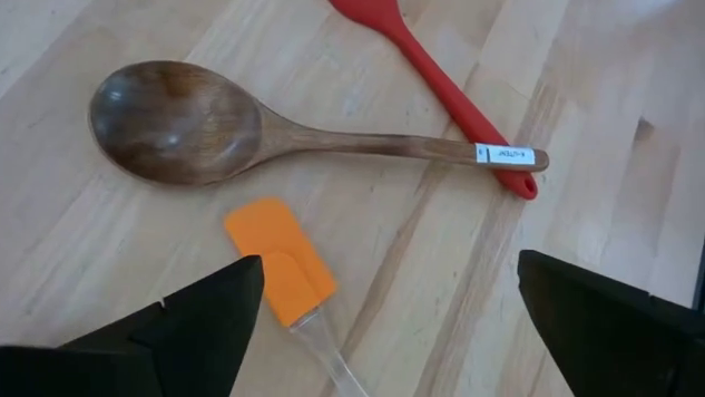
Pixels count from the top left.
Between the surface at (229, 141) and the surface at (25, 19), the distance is 11cm.
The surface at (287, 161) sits 19cm from the camera.
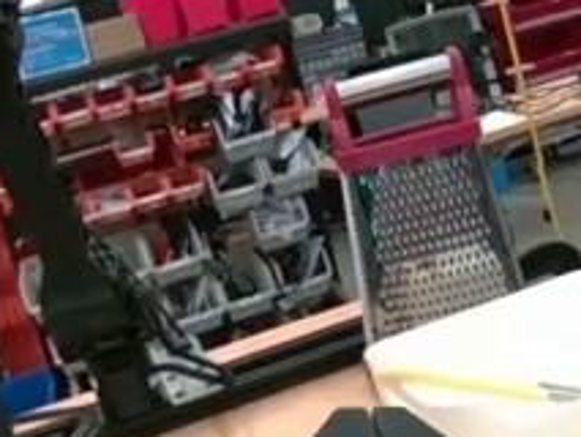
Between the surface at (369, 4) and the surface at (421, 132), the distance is 394cm.
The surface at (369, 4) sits 449cm from the camera.
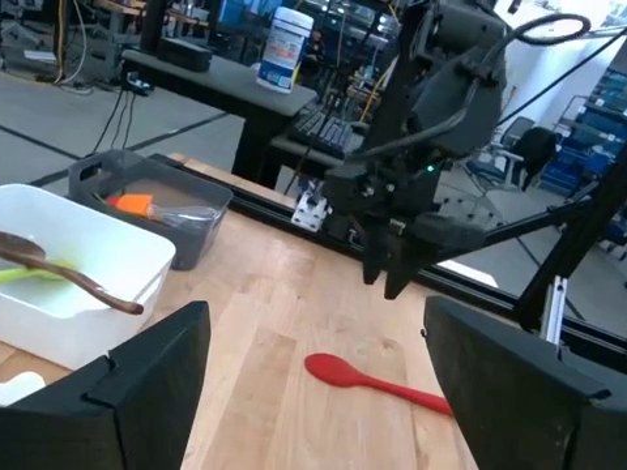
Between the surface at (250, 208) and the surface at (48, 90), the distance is 406cm.
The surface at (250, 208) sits 76cm from the camera.
